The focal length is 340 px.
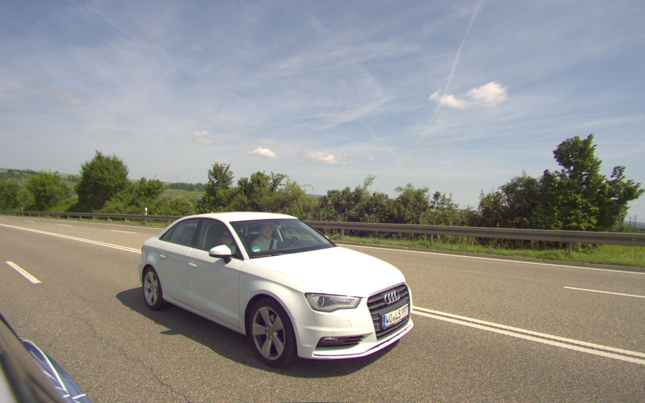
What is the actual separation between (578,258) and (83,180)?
50392 mm

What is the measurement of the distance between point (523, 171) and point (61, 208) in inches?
2375

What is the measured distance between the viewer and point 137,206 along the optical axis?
35.1 metres

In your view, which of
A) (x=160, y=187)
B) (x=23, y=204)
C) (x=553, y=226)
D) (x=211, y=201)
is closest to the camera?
(x=553, y=226)

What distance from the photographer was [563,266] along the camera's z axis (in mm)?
8566

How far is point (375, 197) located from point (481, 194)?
15.4ft

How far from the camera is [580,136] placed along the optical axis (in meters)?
11.8

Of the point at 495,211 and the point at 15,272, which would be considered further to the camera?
the point at 495,211

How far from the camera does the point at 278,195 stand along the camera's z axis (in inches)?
895

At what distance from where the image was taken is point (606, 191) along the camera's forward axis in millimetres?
10741

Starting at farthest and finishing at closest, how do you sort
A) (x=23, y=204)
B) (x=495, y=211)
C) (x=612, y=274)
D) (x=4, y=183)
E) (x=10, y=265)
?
(x=4, y=183), (x=23, y=204), (x=495, y=211), (x=10, y=265), (x=612, y=274)

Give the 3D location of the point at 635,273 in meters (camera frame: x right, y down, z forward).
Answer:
(7.21, 1.61, 7.60)

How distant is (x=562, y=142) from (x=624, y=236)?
4.48 metres

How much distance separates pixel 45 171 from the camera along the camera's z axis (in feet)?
185

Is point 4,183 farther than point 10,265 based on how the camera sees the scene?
Yes

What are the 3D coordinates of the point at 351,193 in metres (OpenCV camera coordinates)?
(1.84, -0.33, 18.17)

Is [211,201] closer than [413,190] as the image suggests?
No

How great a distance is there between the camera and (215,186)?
2657 cm

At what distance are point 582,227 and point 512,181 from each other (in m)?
2.90

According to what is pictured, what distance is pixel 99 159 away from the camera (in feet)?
137

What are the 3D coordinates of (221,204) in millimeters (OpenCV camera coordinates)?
(-7344, 289, 25615)

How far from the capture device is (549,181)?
11.9 meters

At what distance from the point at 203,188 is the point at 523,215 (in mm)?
23166
